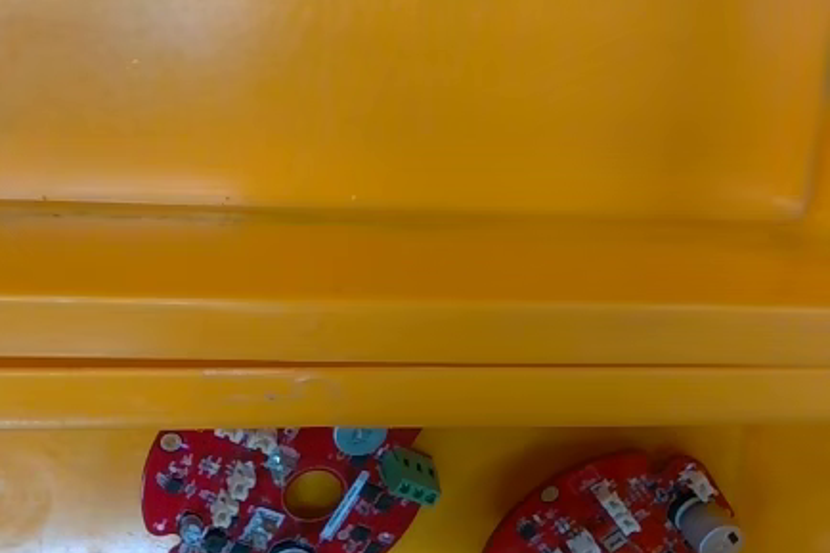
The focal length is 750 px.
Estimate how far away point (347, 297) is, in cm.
16.6
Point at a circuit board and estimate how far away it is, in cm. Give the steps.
Location: (226, 509)
Edge pixels: (144, 515), (414, 515)
Apparent span = 414 - 144 = 270 px
Actual span ~ 8.7 cm
Depth = focal length * actual span / apparent span = 750 * 8.7 / 270 = 24.2 cm
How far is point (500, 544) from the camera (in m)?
0.244
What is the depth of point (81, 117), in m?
0.213
